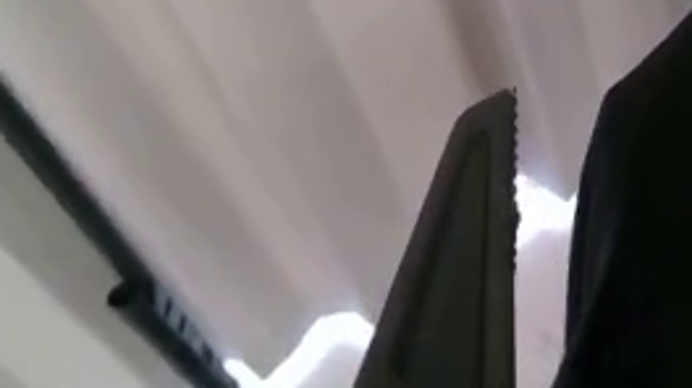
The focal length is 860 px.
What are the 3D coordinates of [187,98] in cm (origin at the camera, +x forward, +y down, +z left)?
(109.4, -12.0, 19.1)

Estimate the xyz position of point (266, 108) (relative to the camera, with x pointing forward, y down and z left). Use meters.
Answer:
(1.134, -0.112, 0.099)

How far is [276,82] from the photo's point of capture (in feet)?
3.67

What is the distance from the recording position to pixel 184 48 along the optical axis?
1.05 m

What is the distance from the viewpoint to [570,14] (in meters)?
1.25

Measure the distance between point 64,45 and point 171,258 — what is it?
0.34 m

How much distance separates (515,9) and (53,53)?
611 mm

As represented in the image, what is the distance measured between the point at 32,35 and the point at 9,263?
0.949 ft

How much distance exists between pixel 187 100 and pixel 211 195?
0.16 m

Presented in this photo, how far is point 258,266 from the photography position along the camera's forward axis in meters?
1.30

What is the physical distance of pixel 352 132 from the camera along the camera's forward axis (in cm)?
121.6

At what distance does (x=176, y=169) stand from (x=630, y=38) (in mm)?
727

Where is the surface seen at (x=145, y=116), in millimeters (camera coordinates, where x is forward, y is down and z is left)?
(1090, -96, 240)

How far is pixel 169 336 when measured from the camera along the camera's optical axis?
27.52 inches

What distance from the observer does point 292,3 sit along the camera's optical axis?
3.500ft

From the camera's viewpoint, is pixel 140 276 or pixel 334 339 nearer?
pixel 140 276

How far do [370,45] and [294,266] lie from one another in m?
0.37

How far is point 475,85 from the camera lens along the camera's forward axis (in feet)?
4.08

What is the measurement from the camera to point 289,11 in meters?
1.07
